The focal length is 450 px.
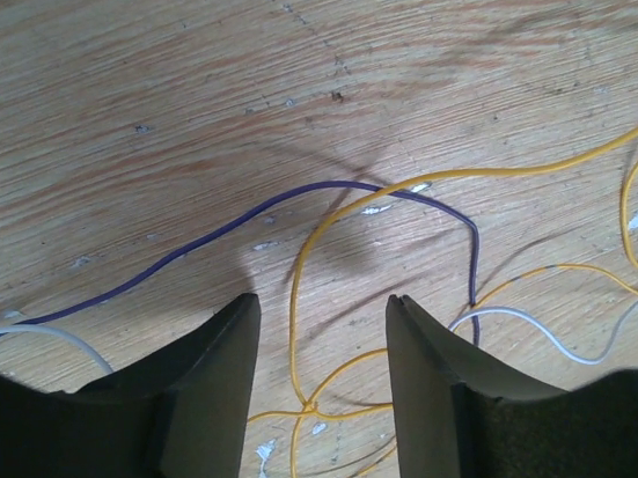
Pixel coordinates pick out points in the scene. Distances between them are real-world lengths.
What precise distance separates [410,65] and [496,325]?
117 millimetres

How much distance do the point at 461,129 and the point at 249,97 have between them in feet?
0.221

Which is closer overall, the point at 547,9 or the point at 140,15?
the point at 140,15

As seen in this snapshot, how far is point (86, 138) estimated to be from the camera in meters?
0.117

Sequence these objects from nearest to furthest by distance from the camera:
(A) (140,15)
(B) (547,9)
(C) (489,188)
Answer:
(A) (140,15)
(B) (547,9)
(C) (489,188)

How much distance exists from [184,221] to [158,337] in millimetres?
43

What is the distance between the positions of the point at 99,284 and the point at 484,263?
0.444 ft

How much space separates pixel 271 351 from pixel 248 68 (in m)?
0.097

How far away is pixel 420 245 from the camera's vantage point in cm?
16.2

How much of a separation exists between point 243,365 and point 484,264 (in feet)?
0.335

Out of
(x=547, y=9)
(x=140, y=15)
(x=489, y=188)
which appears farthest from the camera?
(x=489, y=188)

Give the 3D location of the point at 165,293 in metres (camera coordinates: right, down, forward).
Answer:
(-0.049, 0.017, 0.143)

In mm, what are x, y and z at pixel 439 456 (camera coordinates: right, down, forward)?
(21, 37, 76)

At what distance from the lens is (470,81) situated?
13.8cm

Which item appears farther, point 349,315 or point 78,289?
point 349,315

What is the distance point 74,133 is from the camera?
116 mm

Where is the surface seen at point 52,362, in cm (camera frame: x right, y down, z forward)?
(-8.6, 4.0, 14.3)

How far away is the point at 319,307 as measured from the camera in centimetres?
16.2

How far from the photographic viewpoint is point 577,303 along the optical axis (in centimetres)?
20.0

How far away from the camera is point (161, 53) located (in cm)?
11.3

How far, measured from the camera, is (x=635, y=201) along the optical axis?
0.592 feet

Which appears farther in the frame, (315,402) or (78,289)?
(315,402)

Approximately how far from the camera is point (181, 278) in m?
0.142
